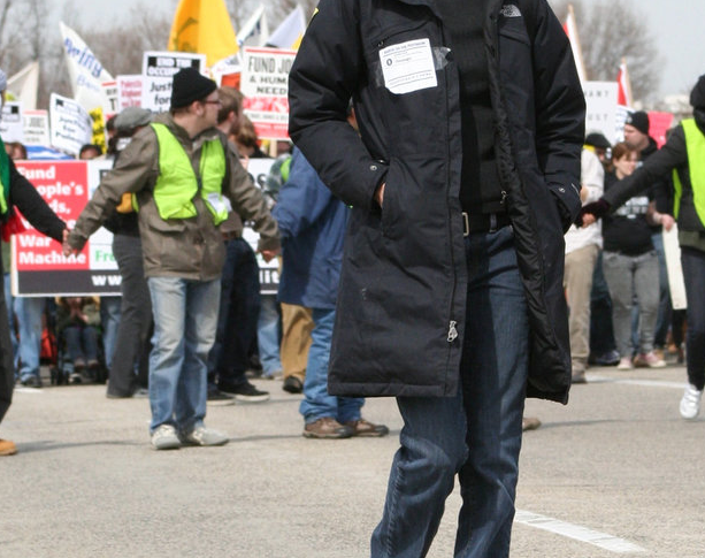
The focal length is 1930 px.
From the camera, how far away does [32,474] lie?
10.4 meters

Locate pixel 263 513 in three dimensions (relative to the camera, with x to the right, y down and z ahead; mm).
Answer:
(-387, 1027, 8459)

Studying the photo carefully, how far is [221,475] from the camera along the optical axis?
33.0 feet

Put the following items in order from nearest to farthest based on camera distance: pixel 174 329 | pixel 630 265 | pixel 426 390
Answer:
pixel 426 390 < pixel 174 329 < pixel 630 265

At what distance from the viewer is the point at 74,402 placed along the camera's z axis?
15977mm

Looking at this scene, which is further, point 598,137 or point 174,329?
point 598,137

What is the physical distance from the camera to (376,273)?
474cm

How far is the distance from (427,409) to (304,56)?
0.94 meters

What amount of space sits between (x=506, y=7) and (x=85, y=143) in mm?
18839

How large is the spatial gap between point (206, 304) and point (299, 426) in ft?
6.12

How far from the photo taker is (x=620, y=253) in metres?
18.6

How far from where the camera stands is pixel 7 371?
11.4 m

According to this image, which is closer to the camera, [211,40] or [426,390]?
[426,390]

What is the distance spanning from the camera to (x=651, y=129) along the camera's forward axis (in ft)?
89.2

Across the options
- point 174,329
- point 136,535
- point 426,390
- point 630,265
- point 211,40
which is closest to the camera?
point 426,390

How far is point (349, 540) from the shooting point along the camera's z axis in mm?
7544

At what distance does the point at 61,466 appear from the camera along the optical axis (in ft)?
35.3

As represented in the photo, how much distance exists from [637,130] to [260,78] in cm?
514

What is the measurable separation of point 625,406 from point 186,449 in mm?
3704

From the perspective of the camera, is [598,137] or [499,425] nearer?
[499,425]

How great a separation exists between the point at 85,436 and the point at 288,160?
390 cm

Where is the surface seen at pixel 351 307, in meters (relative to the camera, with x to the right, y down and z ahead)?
(0.00, 0.07, 4.79)

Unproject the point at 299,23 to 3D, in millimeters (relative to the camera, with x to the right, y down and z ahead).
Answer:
(-744, -3590, 27088)
